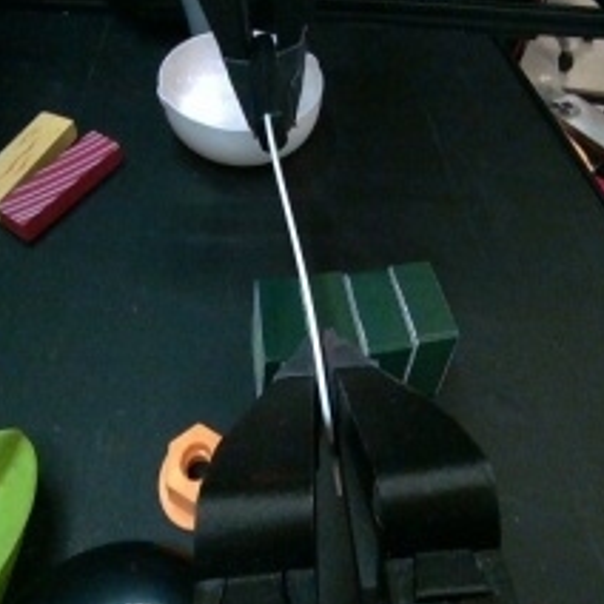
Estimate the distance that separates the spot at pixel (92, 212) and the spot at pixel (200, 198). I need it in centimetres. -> Roughly 6.6 centimetres.
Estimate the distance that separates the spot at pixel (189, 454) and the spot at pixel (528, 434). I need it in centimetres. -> Roughly 16.2 centimetres.
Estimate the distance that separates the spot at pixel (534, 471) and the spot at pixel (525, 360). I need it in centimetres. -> Roughly 5.1 centimetres.
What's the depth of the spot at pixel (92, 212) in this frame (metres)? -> 0.279 metres, roughly.
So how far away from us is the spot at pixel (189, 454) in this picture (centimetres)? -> About 18.7 centimetres.
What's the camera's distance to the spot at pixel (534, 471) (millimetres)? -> Maybe 209 millimetres.
